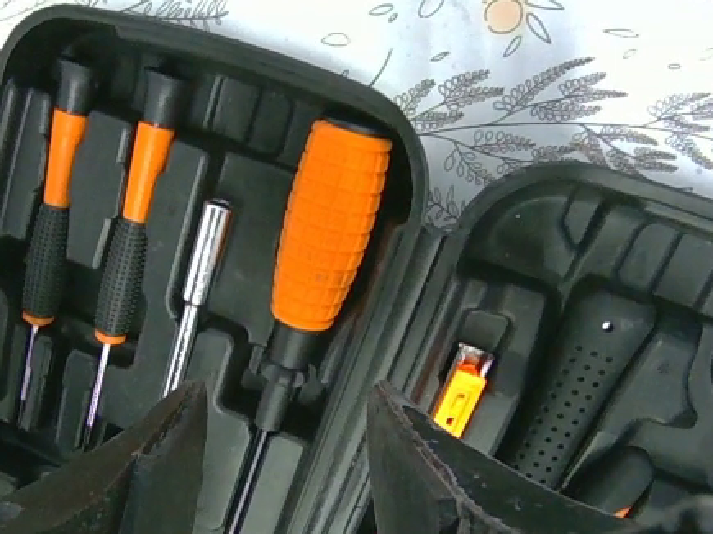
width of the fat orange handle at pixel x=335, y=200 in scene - 25 millimeters.
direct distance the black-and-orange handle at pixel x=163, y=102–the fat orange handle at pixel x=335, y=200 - 63 millimeters.
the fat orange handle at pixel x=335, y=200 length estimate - 61 millimeters.
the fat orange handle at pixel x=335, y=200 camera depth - 181 millimeters.
